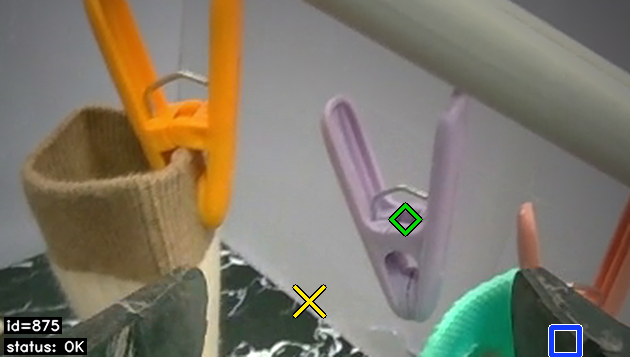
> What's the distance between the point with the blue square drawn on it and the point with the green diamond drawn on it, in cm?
That's roughly 7.5cm.
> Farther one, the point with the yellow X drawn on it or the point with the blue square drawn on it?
It would be the point with the yellow X drawn on it.
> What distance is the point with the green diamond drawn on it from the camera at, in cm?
Looks like 17.3cm.
